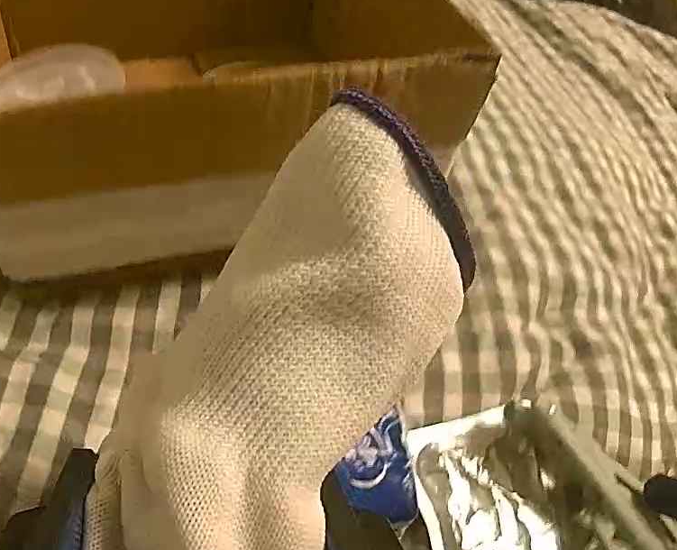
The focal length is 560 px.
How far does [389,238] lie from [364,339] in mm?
17

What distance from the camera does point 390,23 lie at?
0.284 m

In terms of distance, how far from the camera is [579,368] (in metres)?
0.255

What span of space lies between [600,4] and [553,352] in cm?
131.2

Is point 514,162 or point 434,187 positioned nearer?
point 434,187

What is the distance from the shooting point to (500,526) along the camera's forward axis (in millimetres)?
195

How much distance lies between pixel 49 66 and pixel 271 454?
0.193m

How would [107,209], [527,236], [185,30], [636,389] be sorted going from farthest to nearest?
1. [185,30]
2. [527,236]
3. [636,389]
4. [107,209]

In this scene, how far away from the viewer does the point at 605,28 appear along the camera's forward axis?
63.4cm

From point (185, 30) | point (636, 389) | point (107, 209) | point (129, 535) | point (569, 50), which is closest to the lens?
point (129, 535)

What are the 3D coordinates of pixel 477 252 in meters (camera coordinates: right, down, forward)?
(0.072, -0.012, 0.282)

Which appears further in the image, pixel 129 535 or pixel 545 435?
pixel 545 435

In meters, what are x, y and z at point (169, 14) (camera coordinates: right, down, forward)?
(-0.099, -0.171, 0.321)

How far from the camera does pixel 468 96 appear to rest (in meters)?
0.226

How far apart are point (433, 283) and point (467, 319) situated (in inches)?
6.60

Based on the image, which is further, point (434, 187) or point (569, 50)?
point (569, 50)

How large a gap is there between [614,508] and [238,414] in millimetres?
183

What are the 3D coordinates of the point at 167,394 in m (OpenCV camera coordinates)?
(-0.029, 0.021, 0.092)

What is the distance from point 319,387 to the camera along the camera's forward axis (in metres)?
0.091

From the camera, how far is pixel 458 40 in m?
0.238

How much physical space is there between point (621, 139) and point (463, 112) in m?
0.285

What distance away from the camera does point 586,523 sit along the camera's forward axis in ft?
0.645

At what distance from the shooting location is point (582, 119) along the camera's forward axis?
1.401ft
